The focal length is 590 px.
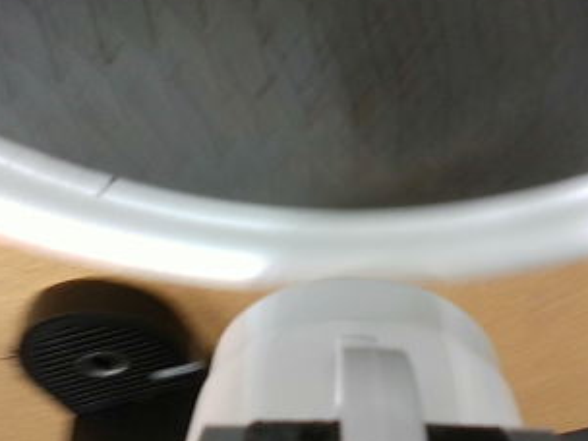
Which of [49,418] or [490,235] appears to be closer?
[490,235]

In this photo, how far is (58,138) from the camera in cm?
12.2

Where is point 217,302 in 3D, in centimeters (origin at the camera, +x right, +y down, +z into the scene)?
(-5.5, 6.0, 43.1)

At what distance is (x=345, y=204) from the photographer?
0.450ft

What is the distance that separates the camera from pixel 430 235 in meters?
0.14

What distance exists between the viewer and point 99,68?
0.11 meters

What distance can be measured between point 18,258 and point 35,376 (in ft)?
0.31

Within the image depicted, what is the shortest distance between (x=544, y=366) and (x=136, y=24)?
0.50 metres

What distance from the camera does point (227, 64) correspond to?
0.372 feet

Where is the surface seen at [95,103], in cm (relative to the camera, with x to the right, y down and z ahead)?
(-3.9, -2.3, 11.7)

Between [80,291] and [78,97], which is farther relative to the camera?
[80,291]

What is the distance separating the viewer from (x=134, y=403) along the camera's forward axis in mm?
455

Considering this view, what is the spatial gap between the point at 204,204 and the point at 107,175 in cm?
2.1

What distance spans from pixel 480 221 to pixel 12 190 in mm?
102

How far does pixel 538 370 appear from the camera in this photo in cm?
51.5

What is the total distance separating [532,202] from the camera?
13.7cm

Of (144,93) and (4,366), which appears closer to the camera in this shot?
(144,93)

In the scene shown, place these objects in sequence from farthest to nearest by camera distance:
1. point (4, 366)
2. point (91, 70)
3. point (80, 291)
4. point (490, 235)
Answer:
point (4, 366)
point (80, 291)
point (490, 235)
point (91, 70)

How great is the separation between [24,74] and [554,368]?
0.51m

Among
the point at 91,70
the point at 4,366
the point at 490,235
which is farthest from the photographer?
the point at 4,366

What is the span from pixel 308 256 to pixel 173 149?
0.04 metres

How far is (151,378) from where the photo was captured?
43.8cm

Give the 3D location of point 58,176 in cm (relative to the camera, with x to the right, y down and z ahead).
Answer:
(-4.9, -0.9, 12.5)
